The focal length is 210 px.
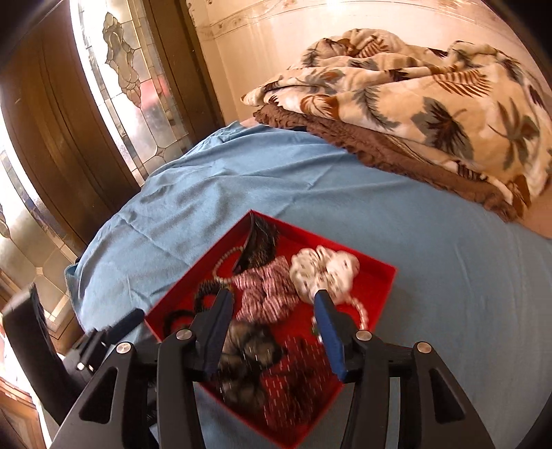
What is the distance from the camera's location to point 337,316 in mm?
89

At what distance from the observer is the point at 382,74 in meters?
0.32

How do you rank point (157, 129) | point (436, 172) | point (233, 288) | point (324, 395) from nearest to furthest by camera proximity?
1. point (324, 395)
2. point (233, 288)
3. point (436, 172)
4. point (157, 129)

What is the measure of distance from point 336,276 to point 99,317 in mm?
417

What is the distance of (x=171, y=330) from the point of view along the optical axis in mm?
245

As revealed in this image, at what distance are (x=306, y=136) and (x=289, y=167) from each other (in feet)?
0.42

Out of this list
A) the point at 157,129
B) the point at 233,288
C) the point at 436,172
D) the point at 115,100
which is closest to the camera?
the point at 233,288

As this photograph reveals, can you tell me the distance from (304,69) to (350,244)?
564 millimetres

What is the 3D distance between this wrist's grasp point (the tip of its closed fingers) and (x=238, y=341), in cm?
10.2

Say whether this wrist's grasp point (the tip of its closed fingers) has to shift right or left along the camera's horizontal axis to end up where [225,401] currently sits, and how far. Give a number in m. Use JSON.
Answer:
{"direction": "left", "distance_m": 0.047}

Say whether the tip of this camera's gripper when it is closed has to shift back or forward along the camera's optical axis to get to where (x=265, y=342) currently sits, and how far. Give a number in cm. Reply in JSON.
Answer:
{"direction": "forward", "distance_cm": 5.8}

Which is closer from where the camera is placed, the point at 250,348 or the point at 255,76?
the point at 250,348

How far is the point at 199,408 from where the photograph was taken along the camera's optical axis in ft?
0.57

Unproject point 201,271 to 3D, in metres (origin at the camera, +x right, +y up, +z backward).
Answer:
(-0.101, -0.047, -0.290)

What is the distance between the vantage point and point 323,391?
0.16 meters

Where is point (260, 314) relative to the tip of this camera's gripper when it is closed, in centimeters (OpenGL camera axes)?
(-1.4, -4.6, -9.2)

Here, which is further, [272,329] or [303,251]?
[303,251]

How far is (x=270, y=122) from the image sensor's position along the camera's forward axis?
0.62 metres

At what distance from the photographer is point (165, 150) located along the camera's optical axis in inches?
34.95

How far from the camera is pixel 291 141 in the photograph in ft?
1.70

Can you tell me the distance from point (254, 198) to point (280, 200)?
2.10 inches

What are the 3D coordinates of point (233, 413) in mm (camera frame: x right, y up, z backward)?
(-36, -165, -148)

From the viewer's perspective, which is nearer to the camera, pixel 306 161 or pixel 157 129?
pixel 306 161

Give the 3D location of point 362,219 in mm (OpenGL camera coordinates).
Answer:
(150, 32, -330)

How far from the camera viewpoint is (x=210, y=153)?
22.65 inches

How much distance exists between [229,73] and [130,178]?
2.461ft

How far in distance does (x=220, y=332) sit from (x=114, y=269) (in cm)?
40.5
